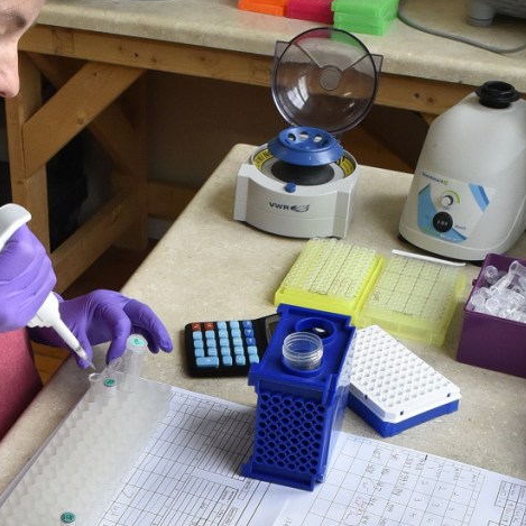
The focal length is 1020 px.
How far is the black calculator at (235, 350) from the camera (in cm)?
113.1
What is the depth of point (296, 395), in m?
0.942
